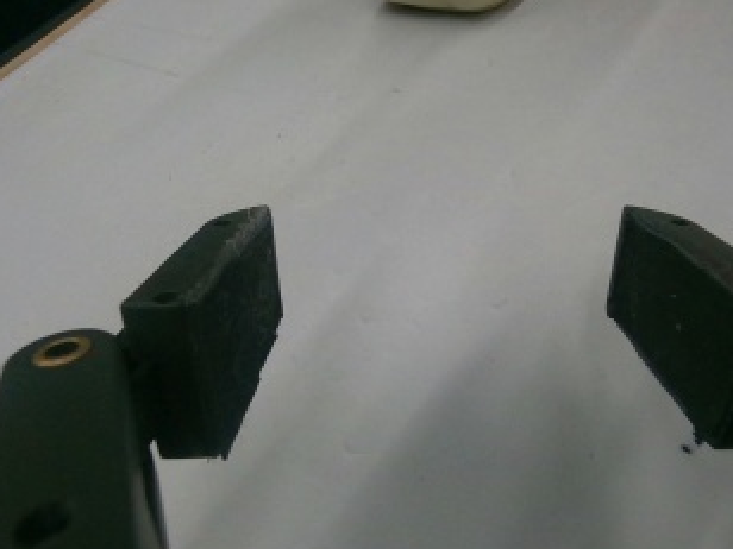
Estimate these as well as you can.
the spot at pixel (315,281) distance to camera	6 in.
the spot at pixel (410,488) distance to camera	5 in.
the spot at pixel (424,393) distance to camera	5 in.
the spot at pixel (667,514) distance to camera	4 in.
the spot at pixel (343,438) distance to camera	5 in.
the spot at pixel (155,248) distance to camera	8 in.
